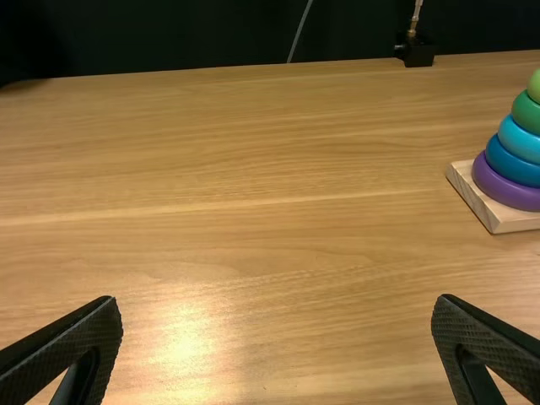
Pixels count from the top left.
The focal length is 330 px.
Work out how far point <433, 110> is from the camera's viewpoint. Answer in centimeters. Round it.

about 44 centimeters

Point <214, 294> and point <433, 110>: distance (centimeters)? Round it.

about 37 centimeters

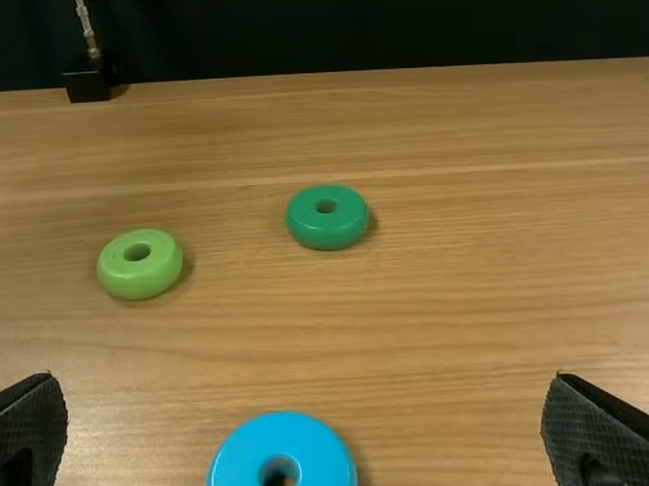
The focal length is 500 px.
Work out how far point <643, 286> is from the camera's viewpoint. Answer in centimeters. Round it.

about 32 centimeters

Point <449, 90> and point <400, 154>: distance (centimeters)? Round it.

about 15 centimeters

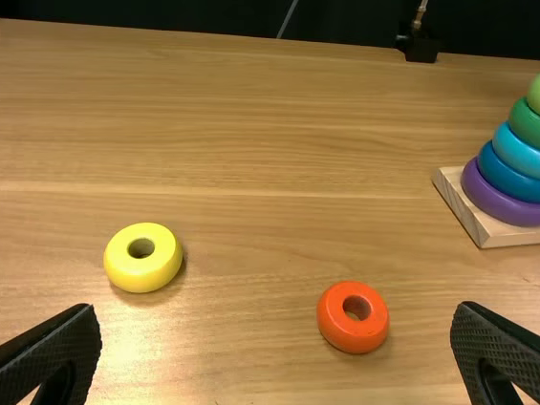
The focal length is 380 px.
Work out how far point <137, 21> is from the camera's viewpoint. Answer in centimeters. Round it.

about 56 centimeters

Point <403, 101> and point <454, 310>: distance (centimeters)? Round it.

about 29 centimeters

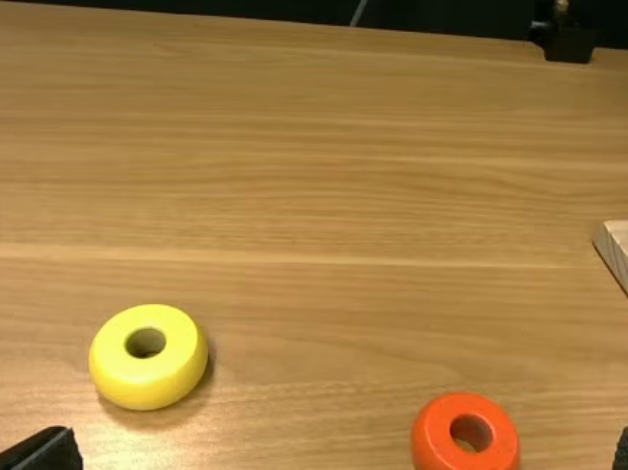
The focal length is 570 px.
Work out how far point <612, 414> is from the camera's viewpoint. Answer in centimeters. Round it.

about 24 centimeters

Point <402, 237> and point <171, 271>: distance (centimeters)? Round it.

about 13 centimeters

